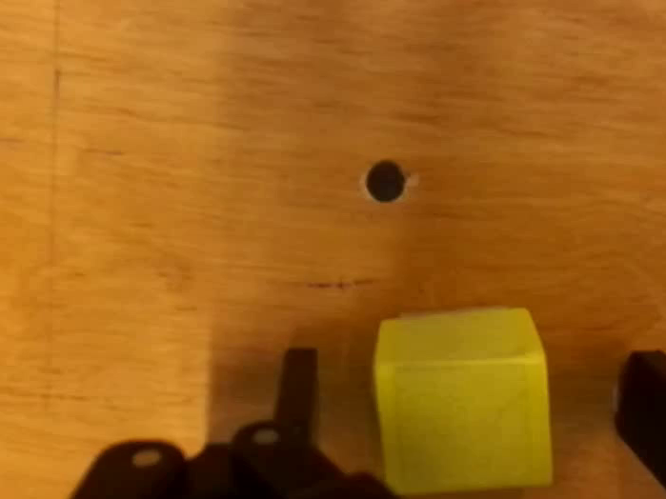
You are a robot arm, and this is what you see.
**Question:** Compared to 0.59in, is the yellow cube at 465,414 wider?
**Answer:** yes

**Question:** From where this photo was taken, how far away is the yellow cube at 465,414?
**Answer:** 14.9cm

